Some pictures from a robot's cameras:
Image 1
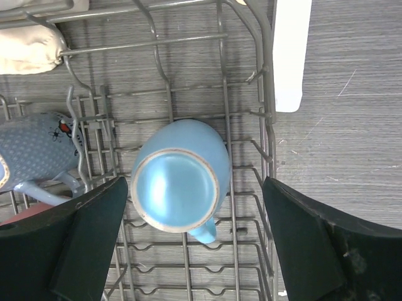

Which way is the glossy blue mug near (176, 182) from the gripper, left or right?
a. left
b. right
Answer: a
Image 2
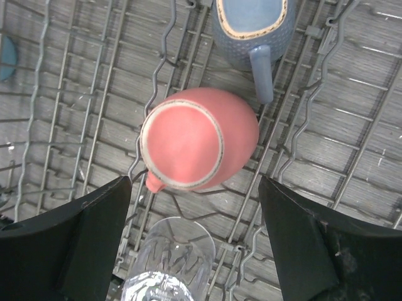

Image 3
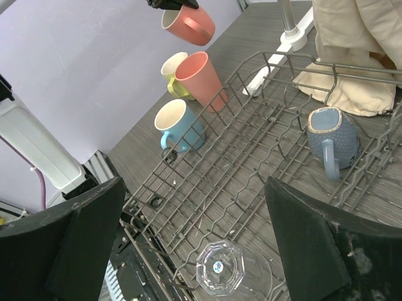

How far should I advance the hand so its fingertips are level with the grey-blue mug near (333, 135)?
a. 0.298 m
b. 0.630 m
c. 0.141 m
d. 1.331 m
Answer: c
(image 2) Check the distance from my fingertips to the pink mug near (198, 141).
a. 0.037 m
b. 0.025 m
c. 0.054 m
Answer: b
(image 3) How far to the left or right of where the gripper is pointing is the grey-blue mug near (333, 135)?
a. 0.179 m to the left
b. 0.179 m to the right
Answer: b
